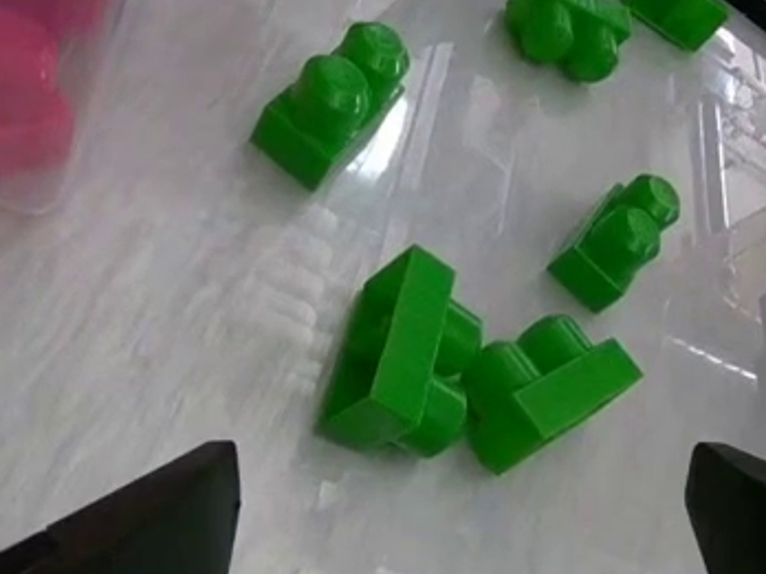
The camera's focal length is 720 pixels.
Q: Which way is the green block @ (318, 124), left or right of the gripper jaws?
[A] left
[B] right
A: A
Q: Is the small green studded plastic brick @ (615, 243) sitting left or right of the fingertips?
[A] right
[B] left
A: A
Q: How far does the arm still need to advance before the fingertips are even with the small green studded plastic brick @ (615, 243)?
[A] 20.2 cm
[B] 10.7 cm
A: A
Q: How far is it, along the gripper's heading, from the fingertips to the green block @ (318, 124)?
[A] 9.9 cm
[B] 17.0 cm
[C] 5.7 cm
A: B
